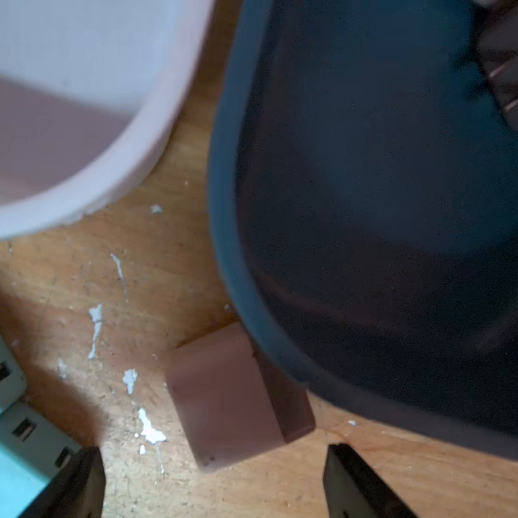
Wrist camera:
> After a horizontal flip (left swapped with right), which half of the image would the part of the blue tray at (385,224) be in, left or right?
left
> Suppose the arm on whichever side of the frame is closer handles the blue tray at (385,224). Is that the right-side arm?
yes
